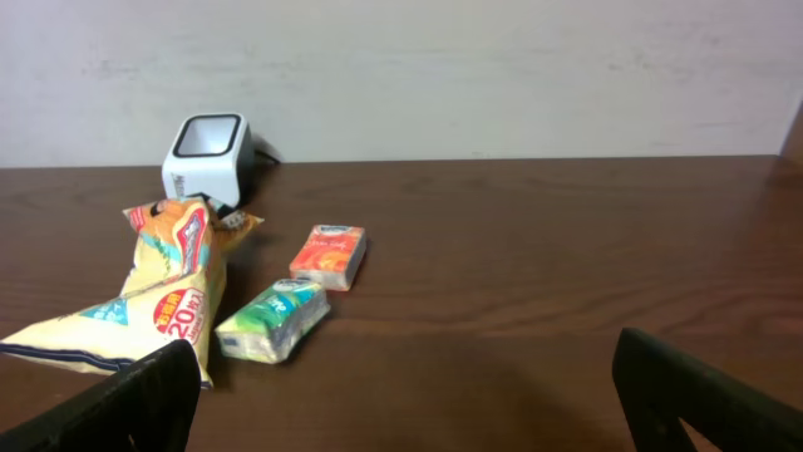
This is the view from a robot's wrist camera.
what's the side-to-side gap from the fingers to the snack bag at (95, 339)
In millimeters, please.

left 194

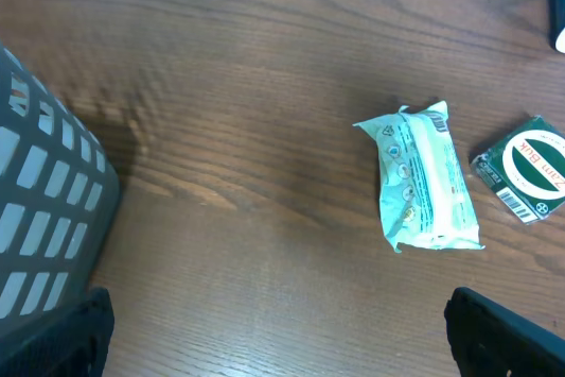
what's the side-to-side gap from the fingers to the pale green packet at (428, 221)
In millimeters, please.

right 109

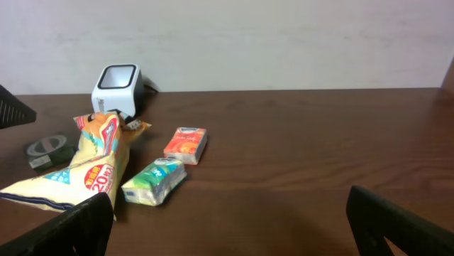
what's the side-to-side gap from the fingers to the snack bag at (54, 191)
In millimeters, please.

left 194

